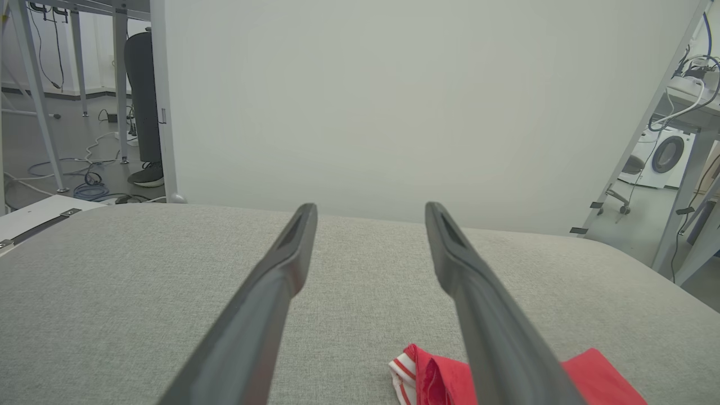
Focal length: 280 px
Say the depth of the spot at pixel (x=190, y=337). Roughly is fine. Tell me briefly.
Depth: 239 mm.
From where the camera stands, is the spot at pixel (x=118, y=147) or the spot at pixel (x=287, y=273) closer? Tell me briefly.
Looks like the spot at pixel (x=287, y=273).
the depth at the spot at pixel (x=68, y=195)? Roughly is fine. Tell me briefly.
It's about 1033 mm away.
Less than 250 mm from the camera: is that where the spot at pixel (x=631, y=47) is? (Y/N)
N.
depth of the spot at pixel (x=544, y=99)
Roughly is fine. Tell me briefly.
Depth: 660 mm.
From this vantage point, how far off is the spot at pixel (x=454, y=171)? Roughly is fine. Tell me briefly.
About 727 mm.
